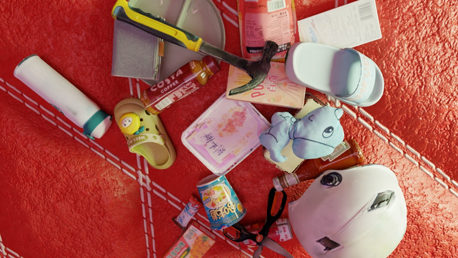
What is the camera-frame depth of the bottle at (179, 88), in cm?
68.5
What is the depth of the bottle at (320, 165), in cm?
74.5
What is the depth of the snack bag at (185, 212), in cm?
83.1
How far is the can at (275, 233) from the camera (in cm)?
81.3
